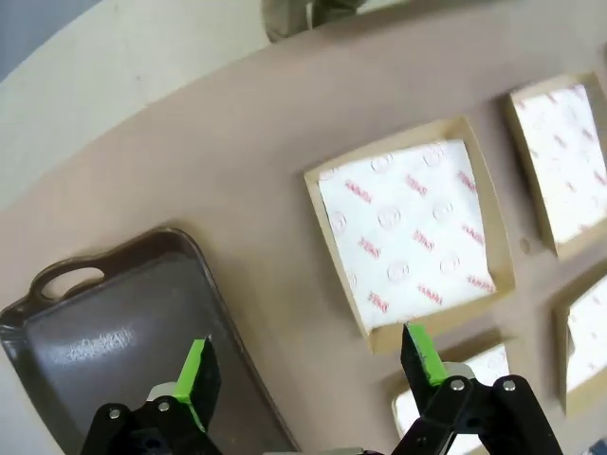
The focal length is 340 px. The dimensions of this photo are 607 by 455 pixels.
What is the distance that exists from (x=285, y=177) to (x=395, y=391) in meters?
0.209

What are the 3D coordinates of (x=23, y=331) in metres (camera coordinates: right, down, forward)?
(-0.314, 0.112, 0.283)

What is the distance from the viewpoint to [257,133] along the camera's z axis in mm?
263

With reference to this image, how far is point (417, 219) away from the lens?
26.5 centimetres

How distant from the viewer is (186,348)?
0.905 feet

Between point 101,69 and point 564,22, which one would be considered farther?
point 101,69

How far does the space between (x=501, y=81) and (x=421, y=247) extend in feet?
0.561

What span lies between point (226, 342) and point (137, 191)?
150 millimetres

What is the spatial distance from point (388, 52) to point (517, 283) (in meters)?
0.232

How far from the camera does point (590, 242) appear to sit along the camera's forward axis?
245mm

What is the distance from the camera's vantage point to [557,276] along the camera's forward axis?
0.265m

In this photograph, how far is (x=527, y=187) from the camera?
0.850 ft

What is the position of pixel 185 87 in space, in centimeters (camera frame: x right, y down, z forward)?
(-9.9, -12.2, 26.2)

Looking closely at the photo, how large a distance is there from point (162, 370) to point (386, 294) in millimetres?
210

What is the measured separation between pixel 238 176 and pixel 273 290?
95mm

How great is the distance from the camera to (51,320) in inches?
11.03

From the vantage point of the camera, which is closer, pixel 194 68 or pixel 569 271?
pixel 569 271

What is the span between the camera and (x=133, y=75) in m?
1.049

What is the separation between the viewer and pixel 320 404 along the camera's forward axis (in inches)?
11.01

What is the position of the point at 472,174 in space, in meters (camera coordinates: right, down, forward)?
(0.141, -0.047, 0.258)

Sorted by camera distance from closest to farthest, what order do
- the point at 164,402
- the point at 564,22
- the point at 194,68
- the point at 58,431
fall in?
the point at 164,402 → the point at 564,22 → the point at 58,431 → the point at 194,68

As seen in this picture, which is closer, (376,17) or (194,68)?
(376,17)

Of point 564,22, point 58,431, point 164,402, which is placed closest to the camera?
point 164,402
